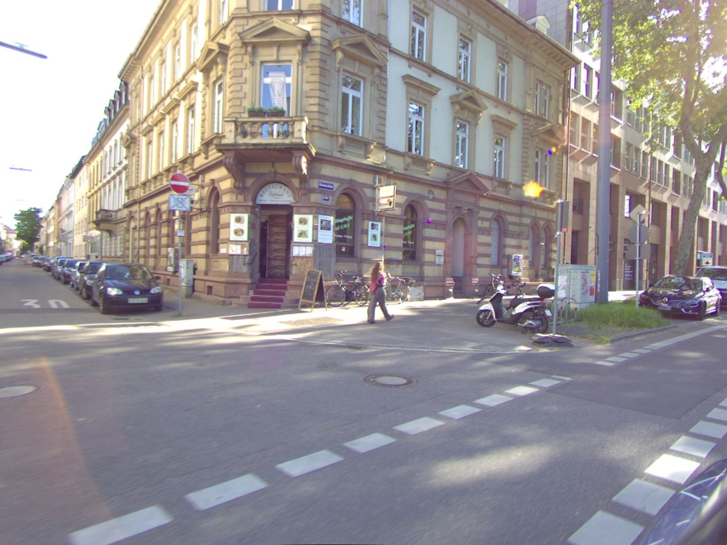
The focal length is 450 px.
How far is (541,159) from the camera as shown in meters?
25.6

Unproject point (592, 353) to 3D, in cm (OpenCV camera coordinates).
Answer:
(420, 143, 865)

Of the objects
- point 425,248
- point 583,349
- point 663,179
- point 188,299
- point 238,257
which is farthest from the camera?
point 663,179

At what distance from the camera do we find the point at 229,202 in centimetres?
1497

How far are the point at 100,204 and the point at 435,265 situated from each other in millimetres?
34540

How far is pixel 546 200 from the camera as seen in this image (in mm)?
25307

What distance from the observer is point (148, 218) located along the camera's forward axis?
1008 inches

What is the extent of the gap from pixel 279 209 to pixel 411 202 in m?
5.49

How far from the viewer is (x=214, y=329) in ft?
32.4

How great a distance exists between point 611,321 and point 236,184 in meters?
12.0

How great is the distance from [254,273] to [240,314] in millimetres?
2898

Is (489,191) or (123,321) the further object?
(489,191)

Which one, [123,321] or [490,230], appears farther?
[490,230]

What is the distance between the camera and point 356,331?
10237 mm

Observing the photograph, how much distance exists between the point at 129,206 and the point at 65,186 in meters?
48.3

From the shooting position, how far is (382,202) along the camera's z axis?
16.3 meters

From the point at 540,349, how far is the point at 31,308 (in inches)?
542

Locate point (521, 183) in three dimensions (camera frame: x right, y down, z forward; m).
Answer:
(8.22, -4.47, 24.13)

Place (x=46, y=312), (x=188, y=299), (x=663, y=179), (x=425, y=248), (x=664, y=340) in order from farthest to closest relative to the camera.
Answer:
(x=663, y=179) > (x=425, y=248) > (x=188, y=299) > (x=46, y=312) > (x=664, y=340)

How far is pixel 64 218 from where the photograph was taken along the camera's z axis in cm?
6802

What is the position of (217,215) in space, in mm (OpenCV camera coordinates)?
(-5622, -2096, 16953)

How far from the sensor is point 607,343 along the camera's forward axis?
10061 mm

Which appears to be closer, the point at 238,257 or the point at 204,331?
the point at 204,331
